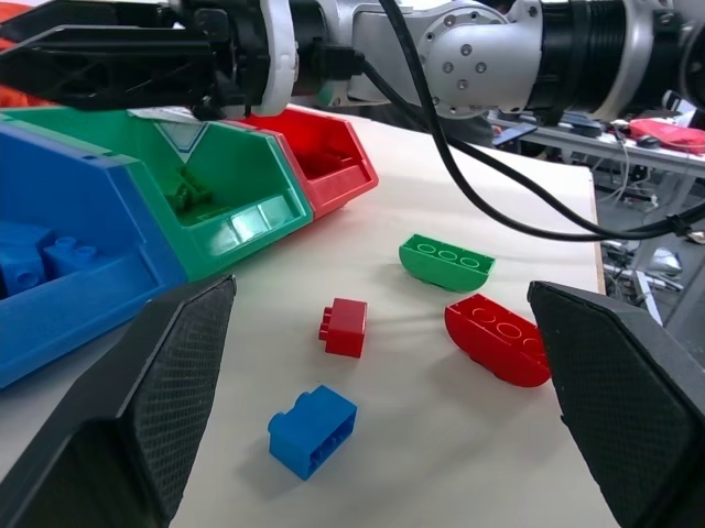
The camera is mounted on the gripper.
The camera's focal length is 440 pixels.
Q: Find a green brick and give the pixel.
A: (188, 193)
